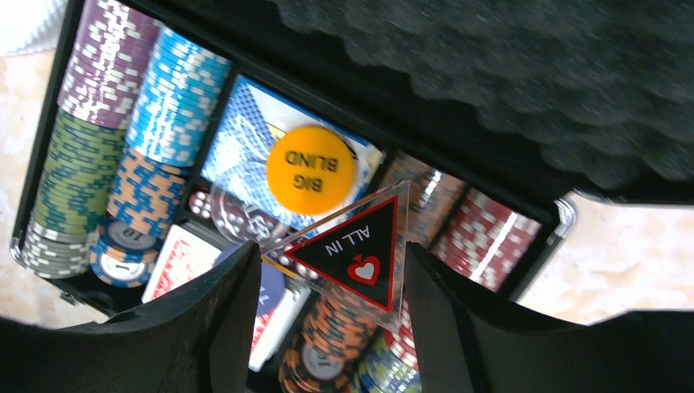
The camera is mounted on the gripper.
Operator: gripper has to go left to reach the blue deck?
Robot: Yes.
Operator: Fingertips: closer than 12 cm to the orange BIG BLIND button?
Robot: Yes.
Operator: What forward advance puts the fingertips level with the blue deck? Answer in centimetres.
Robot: 7.6 cm.
